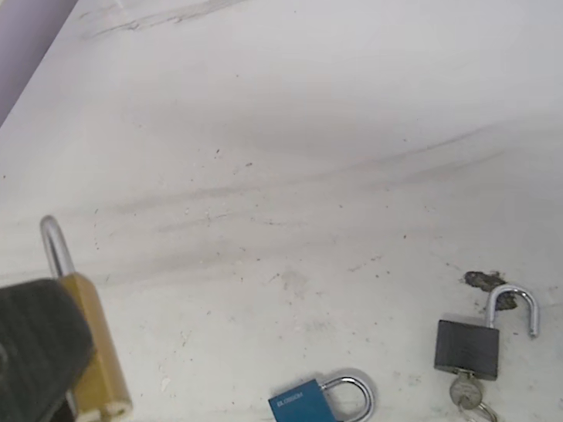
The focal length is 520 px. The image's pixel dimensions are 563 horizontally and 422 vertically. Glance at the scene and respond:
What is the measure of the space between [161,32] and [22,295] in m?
0.547

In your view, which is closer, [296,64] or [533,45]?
[533,45]

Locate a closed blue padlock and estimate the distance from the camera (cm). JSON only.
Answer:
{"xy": [316, 415], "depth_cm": 35.0}

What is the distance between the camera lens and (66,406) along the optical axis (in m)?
0.085

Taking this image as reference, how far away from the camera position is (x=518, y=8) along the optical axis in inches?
19.24

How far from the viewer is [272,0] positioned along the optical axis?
0.562 meters

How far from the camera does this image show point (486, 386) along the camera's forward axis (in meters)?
0.358

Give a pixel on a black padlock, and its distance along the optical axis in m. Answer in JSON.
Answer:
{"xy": [468, 349], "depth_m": 0.360}

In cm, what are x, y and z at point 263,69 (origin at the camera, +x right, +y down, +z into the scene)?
(-2.2, -12.7, 52.0)

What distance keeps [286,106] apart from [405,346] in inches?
8.63

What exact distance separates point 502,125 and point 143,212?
28.4cm

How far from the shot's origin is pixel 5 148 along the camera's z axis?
552 millimetres

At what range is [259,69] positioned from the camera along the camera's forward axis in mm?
521

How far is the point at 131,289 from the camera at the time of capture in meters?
0.432

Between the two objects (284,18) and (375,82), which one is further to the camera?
(284,18)

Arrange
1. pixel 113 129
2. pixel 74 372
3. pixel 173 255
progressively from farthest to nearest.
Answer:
pixel 113 129 → pixel 173 255 → pixel 74 372

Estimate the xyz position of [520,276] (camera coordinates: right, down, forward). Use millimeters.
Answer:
(141, 40, 387)

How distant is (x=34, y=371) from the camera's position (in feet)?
0.260
